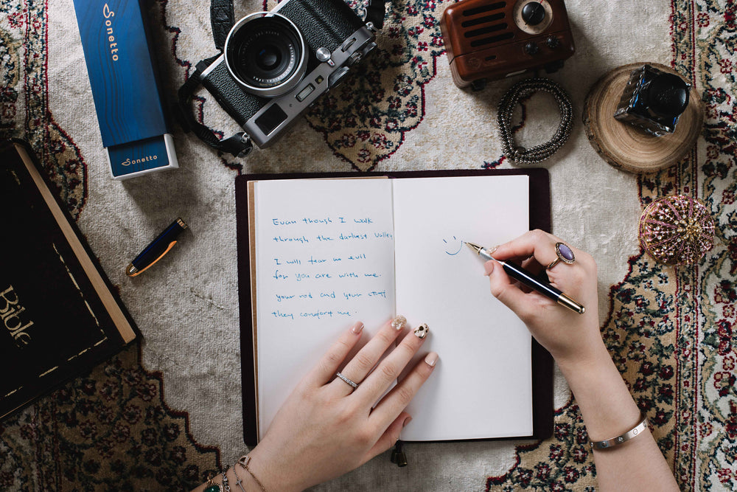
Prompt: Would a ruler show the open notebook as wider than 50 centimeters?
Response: No

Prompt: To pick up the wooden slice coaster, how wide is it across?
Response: That'd be about 9.3 centimeters.

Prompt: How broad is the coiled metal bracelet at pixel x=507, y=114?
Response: About 6.3 centimeters across.

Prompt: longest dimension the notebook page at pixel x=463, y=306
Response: About 21.7 centimeters, I think.

